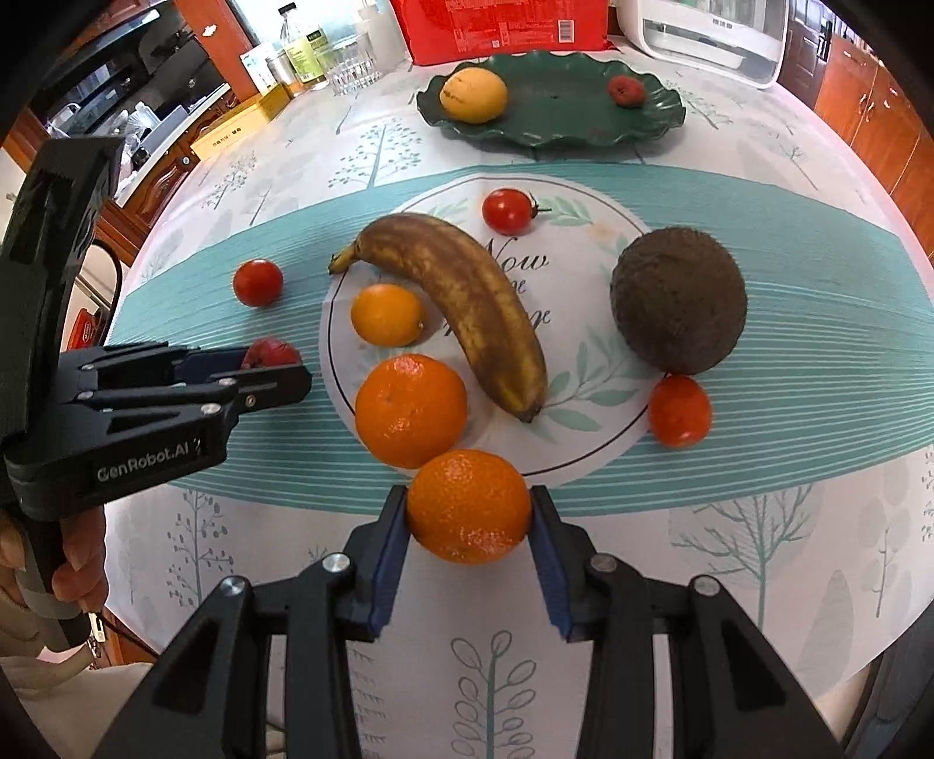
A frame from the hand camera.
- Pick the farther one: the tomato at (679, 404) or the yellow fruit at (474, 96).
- I think the yellow fruit.
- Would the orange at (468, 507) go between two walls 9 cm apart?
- yes
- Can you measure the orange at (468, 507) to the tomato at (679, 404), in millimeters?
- Straight line: 91 mm.
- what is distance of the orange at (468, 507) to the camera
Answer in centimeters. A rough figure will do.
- I'd say 10 cm.
